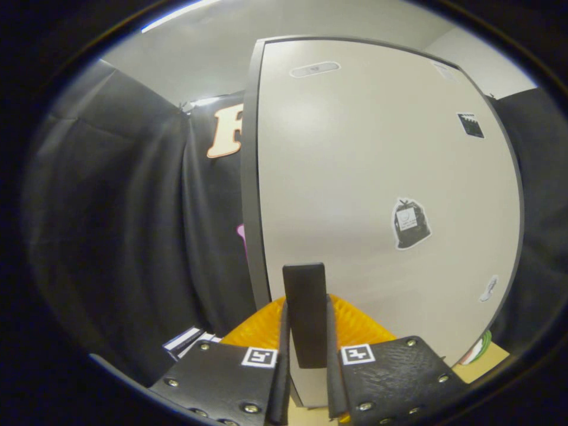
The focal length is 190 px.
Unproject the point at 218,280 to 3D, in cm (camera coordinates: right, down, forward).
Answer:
(-26.6, 29.8, 68.9)

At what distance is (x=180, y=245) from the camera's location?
716mm

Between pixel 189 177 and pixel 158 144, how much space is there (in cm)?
24.5

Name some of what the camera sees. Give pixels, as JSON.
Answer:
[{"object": "dark handle", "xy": [305, 313]}, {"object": "sticker", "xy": [411, 223]}, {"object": "shoe cabinet door", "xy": [375, 195]}]

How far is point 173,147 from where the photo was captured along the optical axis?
759mm

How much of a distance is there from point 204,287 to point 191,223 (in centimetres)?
30.3

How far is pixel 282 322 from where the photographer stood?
0.327ft

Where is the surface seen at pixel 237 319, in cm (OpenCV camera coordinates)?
(-20.2, 48.4, 65.4)

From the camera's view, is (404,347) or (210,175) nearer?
(404,347)

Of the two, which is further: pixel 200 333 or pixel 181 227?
pixel 181 227

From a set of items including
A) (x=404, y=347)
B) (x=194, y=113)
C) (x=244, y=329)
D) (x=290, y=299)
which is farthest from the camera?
(x=194, y=113)

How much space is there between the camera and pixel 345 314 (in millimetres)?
103

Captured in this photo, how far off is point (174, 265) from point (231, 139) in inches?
25.33

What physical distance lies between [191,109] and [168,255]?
89.6 centimetres

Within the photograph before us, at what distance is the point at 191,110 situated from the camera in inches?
34.13

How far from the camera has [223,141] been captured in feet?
2.574

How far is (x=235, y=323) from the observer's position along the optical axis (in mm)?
652

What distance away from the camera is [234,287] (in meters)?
0.676
